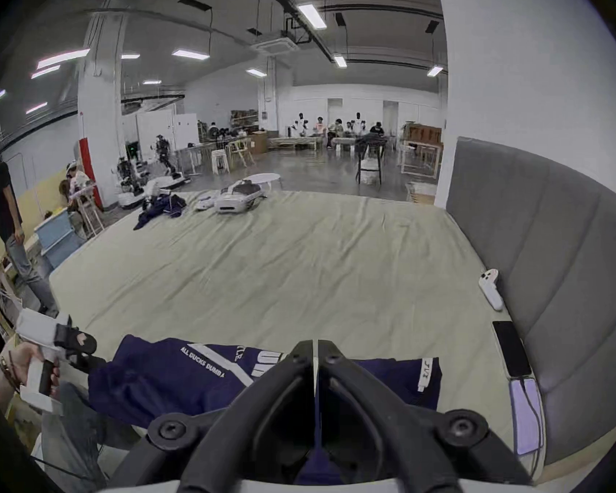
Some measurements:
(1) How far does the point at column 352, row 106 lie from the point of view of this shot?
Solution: 220.9 inches
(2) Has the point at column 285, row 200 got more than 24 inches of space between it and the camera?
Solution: yes
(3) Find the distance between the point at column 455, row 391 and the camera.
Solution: 8.9 inches
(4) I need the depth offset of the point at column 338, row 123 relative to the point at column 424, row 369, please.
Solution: 222.9 inches
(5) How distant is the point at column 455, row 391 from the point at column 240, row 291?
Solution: 19.2 inches
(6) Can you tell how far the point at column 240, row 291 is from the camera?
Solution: 18.3 inches
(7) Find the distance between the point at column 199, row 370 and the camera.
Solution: 10.7 inches
